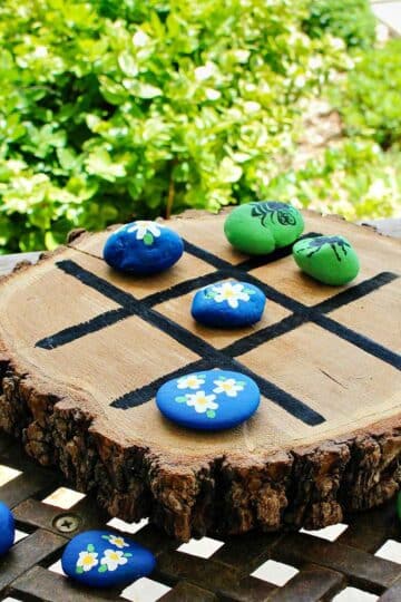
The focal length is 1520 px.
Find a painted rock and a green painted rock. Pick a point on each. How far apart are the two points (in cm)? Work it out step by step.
Painted rock: at (208, 399), depth ≈ 86.8 cm
Green painted rock: at (263, 226), depth ≈ 103.0 cm
Offset across the image ≈ 11.3 cm
Depth offset = 103.0 - 86.8 = 16.2 cm
Straight-line distance = √(offset across the image² + depth offset²) = √(11.3² + 16.2²) = 19.8 cm
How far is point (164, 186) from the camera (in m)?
1.378
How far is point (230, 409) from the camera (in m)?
0.861
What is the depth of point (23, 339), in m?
0.946
